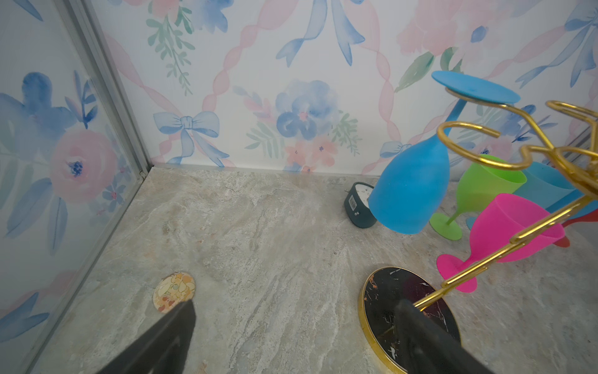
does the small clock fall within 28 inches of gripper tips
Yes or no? yes
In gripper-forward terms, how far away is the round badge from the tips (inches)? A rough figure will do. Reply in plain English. Around 7 inches forward.
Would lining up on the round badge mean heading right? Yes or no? no
